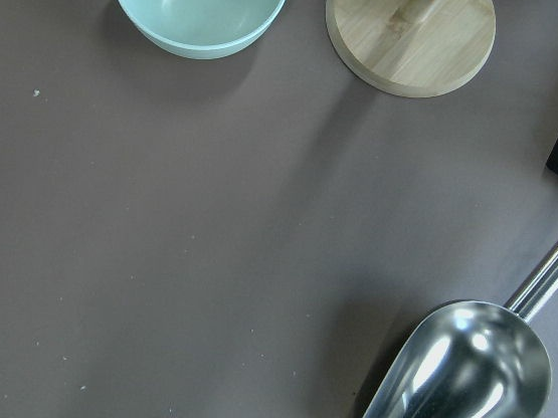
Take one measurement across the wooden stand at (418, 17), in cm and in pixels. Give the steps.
True size ≈ 14.8 cm
Endpoints: (326, 25), (493, 11)
Size in pixels = sqrt((493 - 326)^2 + (25 - 11)^2) = 168 px
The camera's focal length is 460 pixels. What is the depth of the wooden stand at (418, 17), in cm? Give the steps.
Depth = focal length * true size / size in pixels = 460 * 14.8 / 168 = 40.5 cm
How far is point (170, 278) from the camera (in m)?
0.351
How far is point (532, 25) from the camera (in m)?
0.420
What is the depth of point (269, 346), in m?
0.344
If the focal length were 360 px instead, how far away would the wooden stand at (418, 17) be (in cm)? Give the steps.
Depth = focal length * true size / size in pixels = 360 * 14.8 / 168 = 31.7 cm
